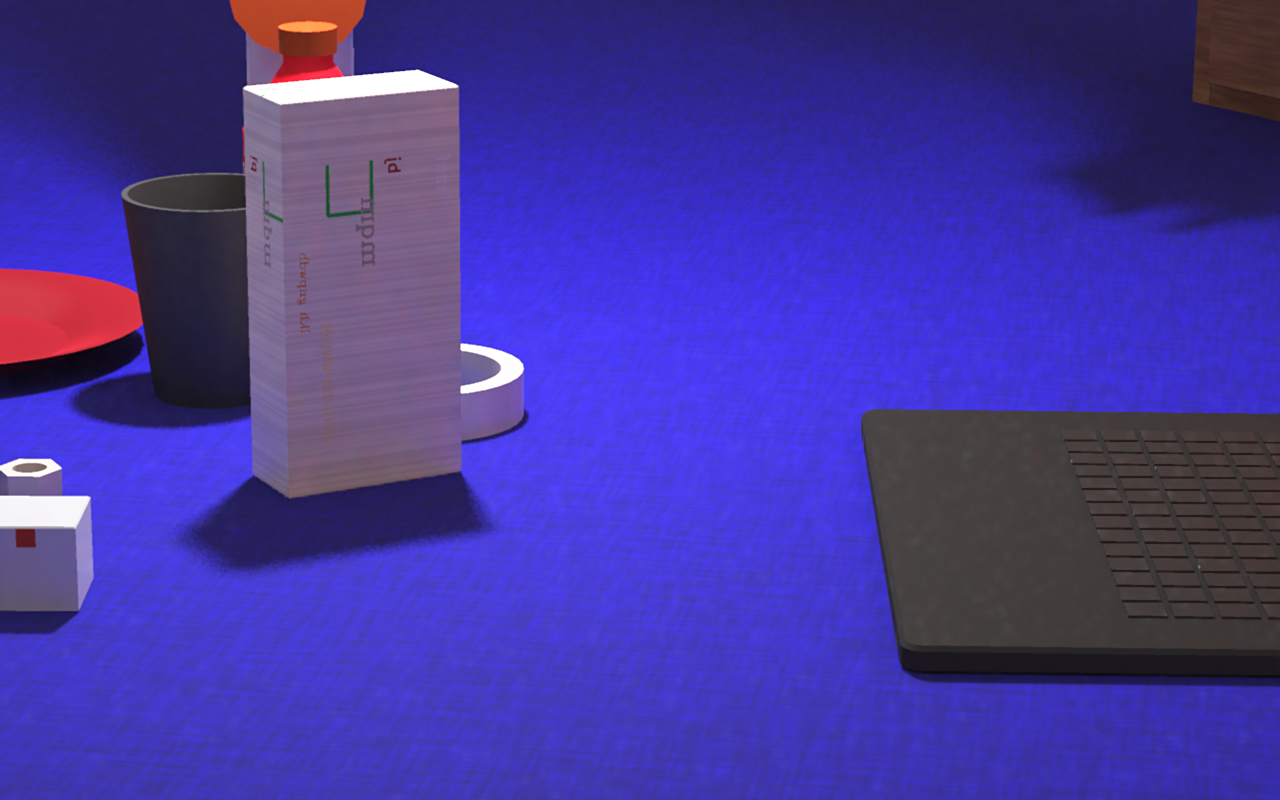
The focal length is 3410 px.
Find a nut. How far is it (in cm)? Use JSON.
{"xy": [31, 478], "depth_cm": 155.6}
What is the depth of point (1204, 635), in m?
1.370
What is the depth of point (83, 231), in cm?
207.4
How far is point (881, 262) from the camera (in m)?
2.015
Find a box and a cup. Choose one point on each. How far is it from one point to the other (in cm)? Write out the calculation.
Box: pixel (353, 281), depth ≈ 155.8 cm
Cup: pixel (193, 286), depth ≈ 168.4 cm
Gap across the image ≈ 9.0 cm
Depth gap = 168.4 − 155.8 = 12.6 cm
Distance = √(gap across the image² + depth gap²) = √(9.0² + 12.6²) = 15.5 cm
